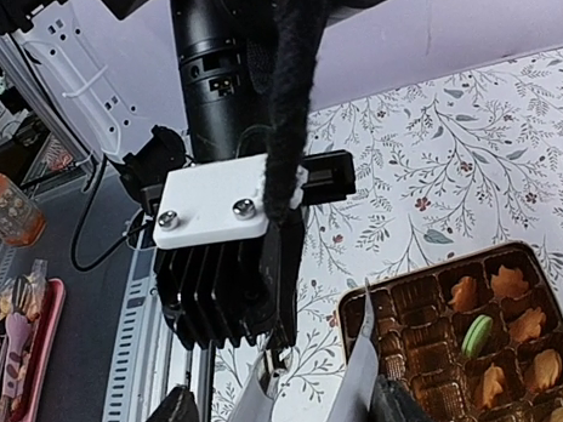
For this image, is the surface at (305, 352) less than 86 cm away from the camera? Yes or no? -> Yes
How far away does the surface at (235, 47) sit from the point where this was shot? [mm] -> The distance from the camera to the surface at (235, 47) is 178 mm.
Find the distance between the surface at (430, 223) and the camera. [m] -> From the lens, the surface at (430, 223) is about 0.433 m away.
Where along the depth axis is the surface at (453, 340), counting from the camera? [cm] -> In this image, the depth of the surface at (453, 340) is roughly 30.4 cm.
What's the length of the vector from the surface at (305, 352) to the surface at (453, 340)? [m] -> As the crow flies, the surface at (305, 352) to the surface at (453, 340) is 0.148 m.
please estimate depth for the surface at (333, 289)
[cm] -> The depth of the surface at (333, 289) is 42.5 cm.
